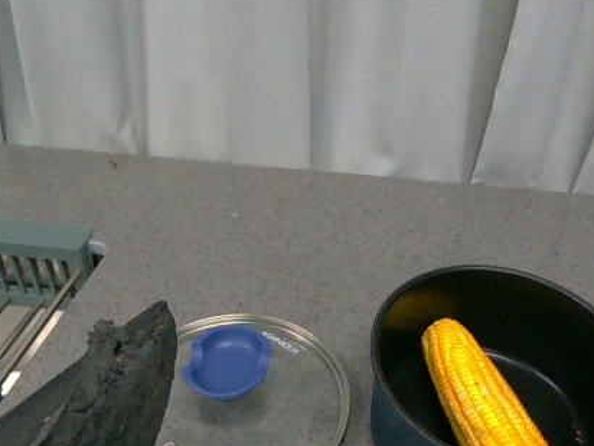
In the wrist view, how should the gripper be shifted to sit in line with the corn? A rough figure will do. 71 millimetres right, 212 millimetres down.
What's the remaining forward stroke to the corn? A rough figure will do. Roughly 153 millimetres.
